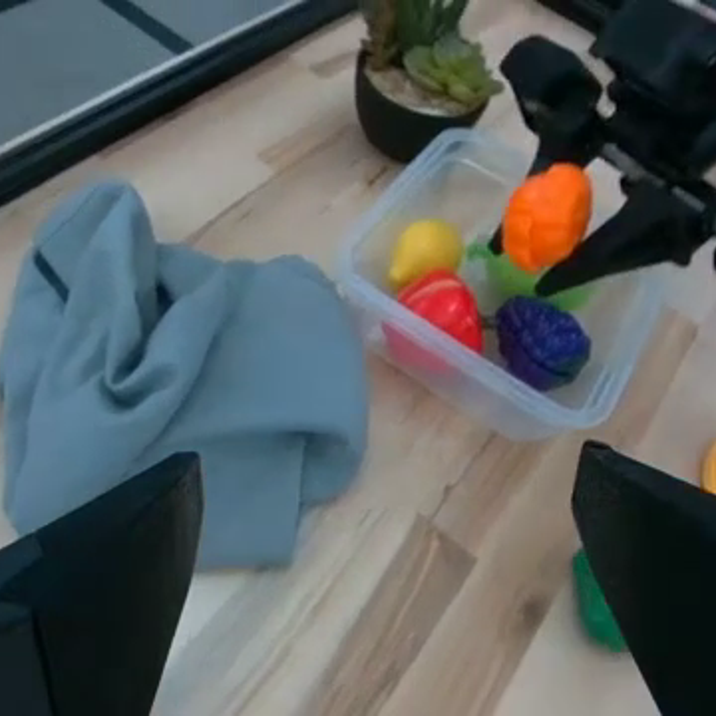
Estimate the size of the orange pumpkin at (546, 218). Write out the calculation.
Actual span ≈ 5.8 cm
Edges: (509, 256), (588, 177)
Span in pixels = √((588 − 509)² + (256 − 177)²) = 112 px
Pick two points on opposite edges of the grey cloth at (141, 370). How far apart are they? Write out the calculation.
Actual span ≈ 19.1 cm
Edges: (2, 344), (367, 413)
Span in pixels = √((367 − 2)² + (413 − 344)²) = 371 px
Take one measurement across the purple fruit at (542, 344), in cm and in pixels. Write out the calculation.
Actual span ≈ 5.7 cm
Edges: (497, 315), (580, 370)
Span in pixels = √((580 − 497)² + (370 − 315)²) = 100 px
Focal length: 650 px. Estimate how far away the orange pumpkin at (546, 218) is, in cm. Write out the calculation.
Depth = focal length × actual span ÷ span in pixels = 650 × 5.8 ÷ 112 = 33.7 cm
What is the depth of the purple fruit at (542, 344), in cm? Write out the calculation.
Depth = focal length × actual span ÷ span in pixels = 650 × 5.7 ÷ 100 = 37.0 cm
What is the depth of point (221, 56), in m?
0.505
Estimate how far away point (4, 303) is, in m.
0.370
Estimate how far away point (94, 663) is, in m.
0.069
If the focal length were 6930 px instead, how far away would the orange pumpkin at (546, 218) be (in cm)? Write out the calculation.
Depth = focal length × actual span ÷ span in pixels = 6930 × 5.8 ÷ 112 = 358.9 cm
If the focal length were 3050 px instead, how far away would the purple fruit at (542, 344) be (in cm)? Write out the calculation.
Depth = focal length × actual span ÷ span in pixels = 3050 × 5.7 ÷ 100 = 173.8 cm
